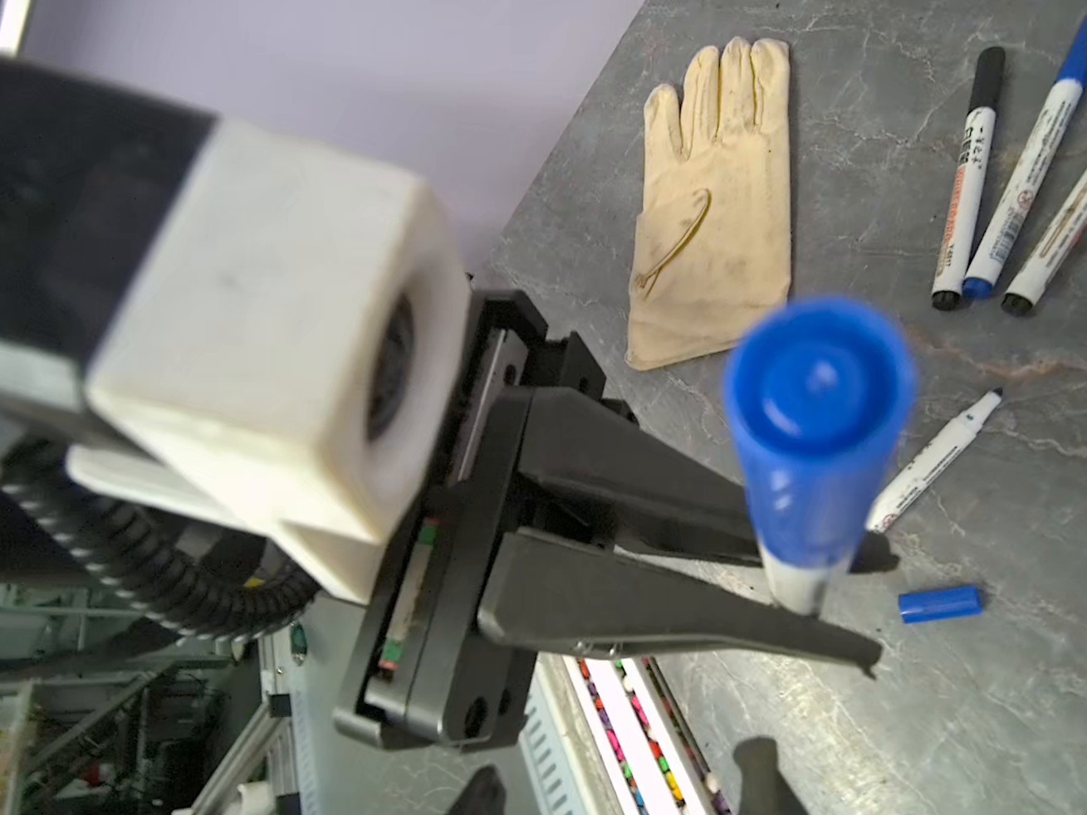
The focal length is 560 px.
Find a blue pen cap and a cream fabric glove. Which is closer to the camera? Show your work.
Blue pen cap: at (1084, 50), depth ~ 27.6 cm
Cream fabric glove: at (712, 243), depth ~ 41.2 cm
Compare the depths: 27.6 < 41.2
Closer to the camera: blue pen cap
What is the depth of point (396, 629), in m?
0.115
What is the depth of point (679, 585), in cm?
11.2
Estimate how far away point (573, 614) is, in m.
0.110
